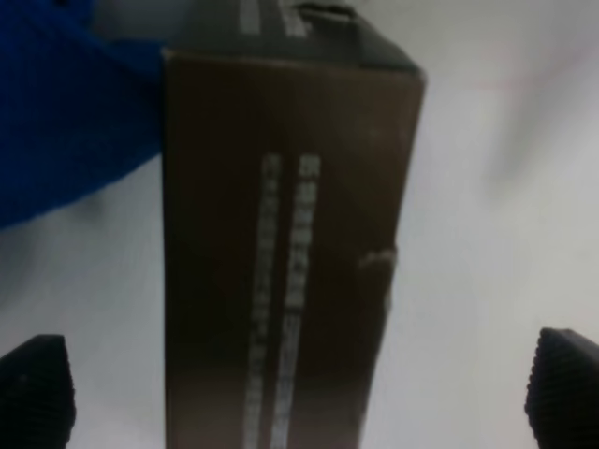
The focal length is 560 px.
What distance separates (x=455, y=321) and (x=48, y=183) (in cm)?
12.0

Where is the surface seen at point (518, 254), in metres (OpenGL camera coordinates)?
(0.062, -0.008, -0.160)

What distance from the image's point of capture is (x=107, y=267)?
14.9 centimetres

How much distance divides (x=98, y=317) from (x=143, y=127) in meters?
0.077

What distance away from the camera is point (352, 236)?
76 mm

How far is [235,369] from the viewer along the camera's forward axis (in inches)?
3.30

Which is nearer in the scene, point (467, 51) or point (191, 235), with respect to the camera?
point (191, 235)

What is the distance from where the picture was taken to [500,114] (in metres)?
0.140

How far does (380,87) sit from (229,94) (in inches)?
0.71

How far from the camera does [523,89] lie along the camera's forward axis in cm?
13.8

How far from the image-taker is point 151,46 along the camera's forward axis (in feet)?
0.390

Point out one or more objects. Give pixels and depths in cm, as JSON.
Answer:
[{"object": "carton", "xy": [280, 281], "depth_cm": 7.8}]

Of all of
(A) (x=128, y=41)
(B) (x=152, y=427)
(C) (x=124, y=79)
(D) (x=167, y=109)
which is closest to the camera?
(D) (x=167, y=109)

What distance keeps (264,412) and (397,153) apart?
0.045m

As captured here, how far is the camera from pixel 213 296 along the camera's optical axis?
0.255ft

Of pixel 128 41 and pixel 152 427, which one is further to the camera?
pixel 152 427

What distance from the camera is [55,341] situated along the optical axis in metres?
0.105

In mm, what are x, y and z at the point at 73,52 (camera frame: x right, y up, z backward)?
(-32, 25, -82)
